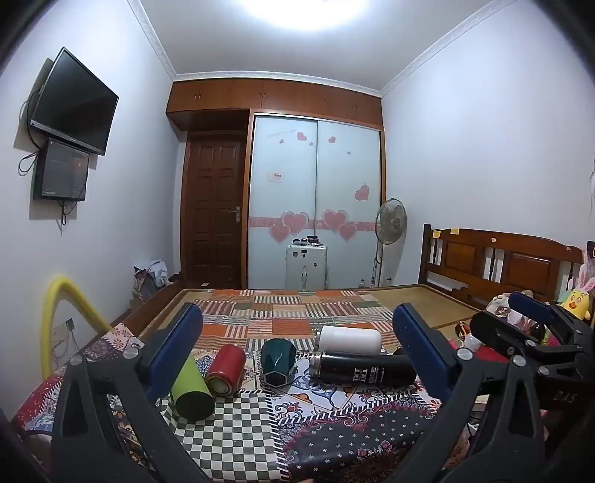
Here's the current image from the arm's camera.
[request] What distance is the black flask @ (363, 368) from the camera at in metres?
[reply] approx. 0.357m
[request] What's the distance to the white bottle @ (351, 338) from the camera position in metres?
[reply] approx. 0.435m
[request] I wonder if the lime green cup @ (192, 390) is further away from the camera than the dark green faceted cup @ (277, 362). (yes/no)
[reply] no
[request] Which of the red cup @ (225, 368) and the spot at pixel (218, 300) is the camera farther from?
[reply] the spot at pixel (218, 300)
[request] Roughly how much farther back than the spot at pixel (443, 147) is the spot at pixel (212, 93) in metres?
[reply] approx. 0.586m
